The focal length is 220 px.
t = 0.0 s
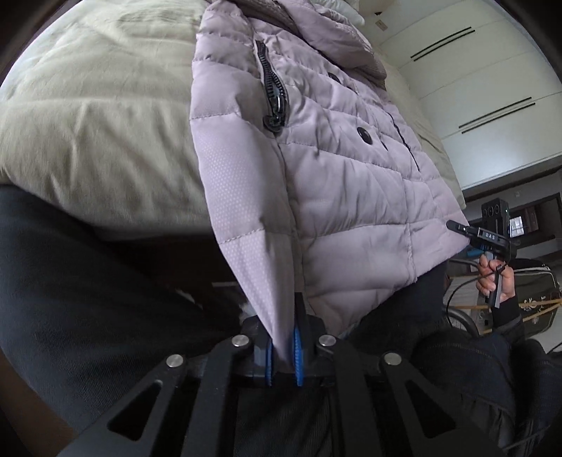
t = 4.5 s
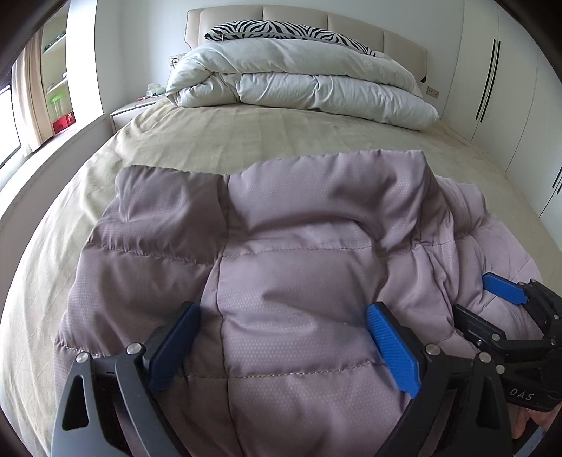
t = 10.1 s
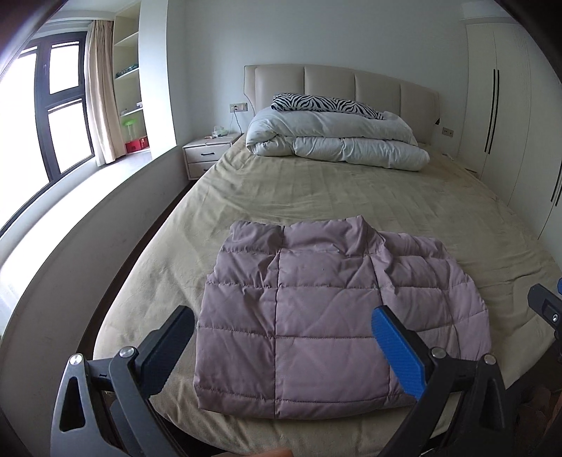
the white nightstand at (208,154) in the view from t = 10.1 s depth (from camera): 1746 mm.
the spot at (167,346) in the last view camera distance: 79 mm.
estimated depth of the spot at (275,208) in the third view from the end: 101 mm.
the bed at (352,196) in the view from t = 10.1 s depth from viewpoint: 705 mm.
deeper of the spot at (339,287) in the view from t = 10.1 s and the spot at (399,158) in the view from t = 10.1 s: The spot at (399,158) in the view from t = 10.1 s.
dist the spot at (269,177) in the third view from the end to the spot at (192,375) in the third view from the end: 94 mm.
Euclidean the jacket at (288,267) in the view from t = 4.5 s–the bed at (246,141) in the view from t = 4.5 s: 343 mm.
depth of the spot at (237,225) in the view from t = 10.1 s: 411 mm.
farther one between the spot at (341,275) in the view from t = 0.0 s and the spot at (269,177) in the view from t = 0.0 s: The spot at (341,275) in the view from t = 0.0 s.
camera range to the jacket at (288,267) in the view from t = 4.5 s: 114 mm.
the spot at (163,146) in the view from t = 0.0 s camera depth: 117 mm.
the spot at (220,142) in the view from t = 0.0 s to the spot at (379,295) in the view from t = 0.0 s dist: 170 mm.
